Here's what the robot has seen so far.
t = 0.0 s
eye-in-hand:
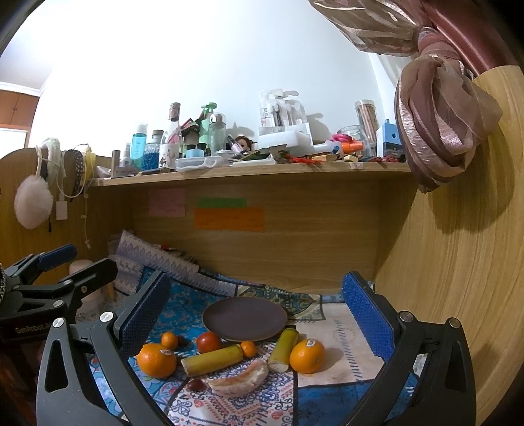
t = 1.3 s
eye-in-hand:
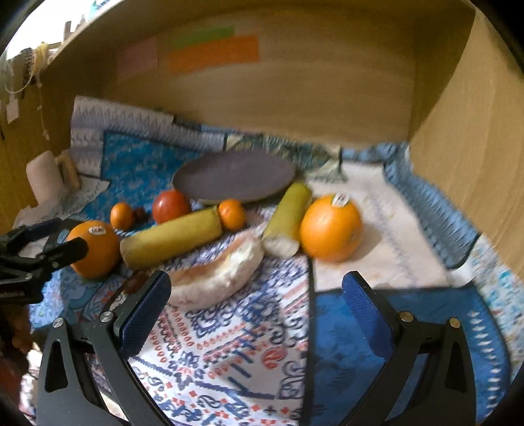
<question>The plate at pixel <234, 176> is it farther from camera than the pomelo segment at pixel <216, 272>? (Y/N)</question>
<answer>Y</answer>
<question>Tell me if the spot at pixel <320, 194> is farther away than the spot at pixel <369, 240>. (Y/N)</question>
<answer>Y</answer>
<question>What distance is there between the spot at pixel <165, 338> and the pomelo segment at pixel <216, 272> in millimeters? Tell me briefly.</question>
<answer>Best guess: 67 mm.</answer>
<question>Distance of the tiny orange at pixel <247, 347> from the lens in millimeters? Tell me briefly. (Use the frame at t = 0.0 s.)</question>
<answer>It's about 306 mm away.</answer>
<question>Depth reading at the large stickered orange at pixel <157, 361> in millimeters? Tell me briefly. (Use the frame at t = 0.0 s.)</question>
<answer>Roughly 222 mm.</answer>
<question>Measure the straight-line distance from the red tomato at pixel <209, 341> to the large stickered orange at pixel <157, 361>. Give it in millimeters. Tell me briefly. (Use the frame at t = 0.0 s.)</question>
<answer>~106 mm</answer>
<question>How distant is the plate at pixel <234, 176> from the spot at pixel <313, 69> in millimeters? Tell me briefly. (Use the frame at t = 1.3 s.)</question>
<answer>About 253 mm, straight-line.</answer>
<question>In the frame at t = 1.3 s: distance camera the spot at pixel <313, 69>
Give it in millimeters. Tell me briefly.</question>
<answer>Roughly 293 mm from the viewpoint.</answer>
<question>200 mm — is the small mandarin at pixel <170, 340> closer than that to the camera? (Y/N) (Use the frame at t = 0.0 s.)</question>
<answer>N</answer>
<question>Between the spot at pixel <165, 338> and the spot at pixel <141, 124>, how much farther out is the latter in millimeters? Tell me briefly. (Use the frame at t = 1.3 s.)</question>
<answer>The spot at pixel <141, 124> is farther by 197 mm.</answer>
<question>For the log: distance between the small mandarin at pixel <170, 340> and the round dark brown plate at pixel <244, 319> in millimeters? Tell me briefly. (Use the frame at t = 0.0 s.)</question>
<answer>Somewhere around 189 mm.</answer>
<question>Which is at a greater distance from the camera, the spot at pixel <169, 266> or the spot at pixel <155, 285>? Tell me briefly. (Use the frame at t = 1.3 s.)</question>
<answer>The spot at pixel <169, 266> is the more distant one.</answer>
